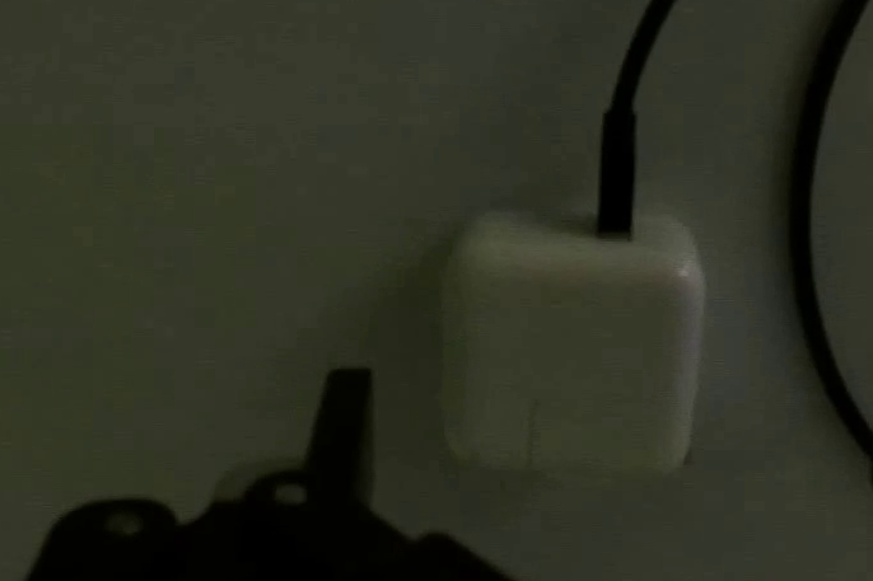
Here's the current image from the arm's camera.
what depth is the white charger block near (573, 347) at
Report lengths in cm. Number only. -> 15.7
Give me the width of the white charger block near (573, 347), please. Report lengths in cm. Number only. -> 4.4
